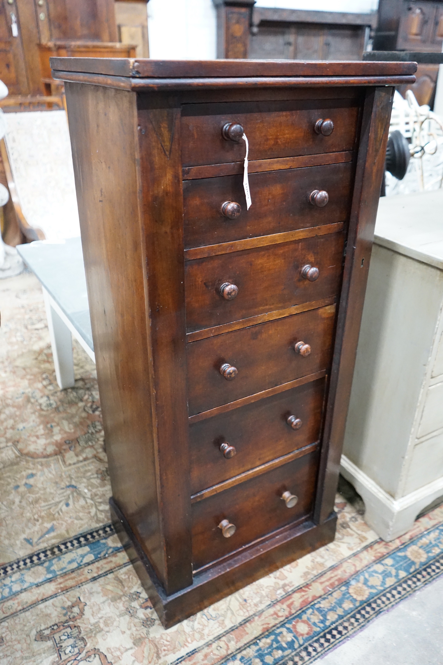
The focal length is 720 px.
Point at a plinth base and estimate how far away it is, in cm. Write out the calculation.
Position in the image: (221, 572)
Opposite edges: (141, 582), (333, 538)
Size in pixels = sqrt((333 - 141)^2 + (582 - 538)^2) = 197 px
True size: about 43.4 cm
Distance from the camera = focal length * true size / size in pixels = 720 * 43.4 / 197 = 158.6 cm
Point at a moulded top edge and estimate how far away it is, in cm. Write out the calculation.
Position in the image: (231, 68)
Opposite edges: (50, 62), (414, 70)
Size in pixels = sqrt((414 - 50)^2 + (70 - 62)^2) = 364 px
True size: about 55.0 cm
Distance from the camera = focal length * true size / size in pixels = 720 * 55.0 / 364 = 108.8 cm
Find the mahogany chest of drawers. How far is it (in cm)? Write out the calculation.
Position in the image: (223, 301)
Opposite edges: (207, 604), (235, 62)
Size in pixels = sqrt((235 - 207)^2 + (604 - 62)^2) = 543 px
True size: about 97.6 cm
Distance from the camera = focal length * true size / size in pixels = 720 * 97.6 / 543 = 129.4 cm
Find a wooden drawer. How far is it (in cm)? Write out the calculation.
Position in the image: (265, 130)
Opposite edges: (181, 136), (357, 123)
Size in pixels = sqrt((357 - 181)^2 + (136 - 123)^2) = 176 px
True size: about 28.5 cm
Distance from the camera = focal length * true size / size in pixels = 720 * 28.5 / 176 = 116.6 cm
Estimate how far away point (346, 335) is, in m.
1.440
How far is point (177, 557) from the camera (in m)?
1.440
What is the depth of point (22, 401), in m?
2.318
